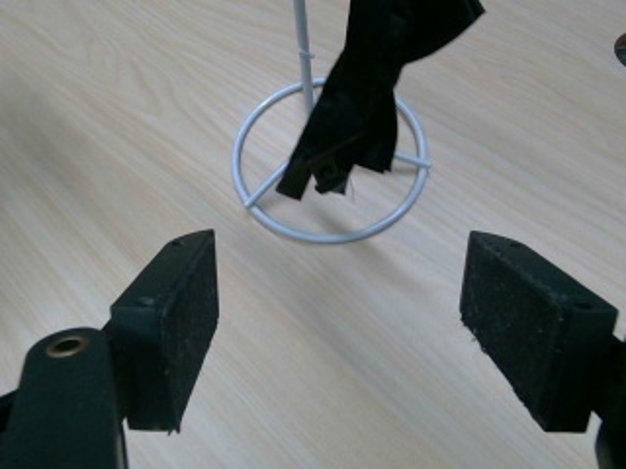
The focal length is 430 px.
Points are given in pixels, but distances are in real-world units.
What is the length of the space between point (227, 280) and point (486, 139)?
201 millimetres

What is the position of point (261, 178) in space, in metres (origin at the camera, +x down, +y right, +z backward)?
(-0.039, -0.037, -0.299)

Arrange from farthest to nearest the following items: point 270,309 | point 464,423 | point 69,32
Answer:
1. point 69,32
2. point 270,309
3. point 464,423

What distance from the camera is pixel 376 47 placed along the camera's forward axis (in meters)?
0.179

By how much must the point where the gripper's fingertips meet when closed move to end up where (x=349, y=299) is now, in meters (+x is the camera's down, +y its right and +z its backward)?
(0.033, 0.015, -0.146)

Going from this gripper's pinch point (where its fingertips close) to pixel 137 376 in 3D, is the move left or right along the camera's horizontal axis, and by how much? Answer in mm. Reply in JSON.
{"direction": "left", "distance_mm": 36}

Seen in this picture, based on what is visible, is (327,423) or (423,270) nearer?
(327,423)

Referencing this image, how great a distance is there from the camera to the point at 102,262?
0.280 metres

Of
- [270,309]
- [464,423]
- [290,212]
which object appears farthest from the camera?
[290,212]

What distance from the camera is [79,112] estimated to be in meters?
0.337

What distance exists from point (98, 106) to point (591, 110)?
372 millimetres

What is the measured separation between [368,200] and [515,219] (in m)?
0.094

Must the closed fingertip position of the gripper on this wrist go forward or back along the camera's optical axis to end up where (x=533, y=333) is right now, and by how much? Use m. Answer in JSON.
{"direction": "back", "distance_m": 0.035}

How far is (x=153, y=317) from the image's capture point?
6.7 centimetres

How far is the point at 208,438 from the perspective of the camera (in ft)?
0.760

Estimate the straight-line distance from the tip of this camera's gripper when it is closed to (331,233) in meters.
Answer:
0.166

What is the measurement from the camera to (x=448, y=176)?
0.947ft

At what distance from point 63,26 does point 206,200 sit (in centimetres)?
24.4

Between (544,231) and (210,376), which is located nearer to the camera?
(210,376)

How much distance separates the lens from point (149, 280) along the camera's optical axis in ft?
0.251

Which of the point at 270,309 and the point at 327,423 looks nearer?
the point at 327,423

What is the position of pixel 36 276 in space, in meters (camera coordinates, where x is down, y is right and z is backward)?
(0.028, -0.186, -0.280)

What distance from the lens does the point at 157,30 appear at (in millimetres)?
370

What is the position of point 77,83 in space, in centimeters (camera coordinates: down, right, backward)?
(-12.7, -19.8, -35.1)

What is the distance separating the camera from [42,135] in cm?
33.0

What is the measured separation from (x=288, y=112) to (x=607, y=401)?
286mm

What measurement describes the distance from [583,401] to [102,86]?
382mm
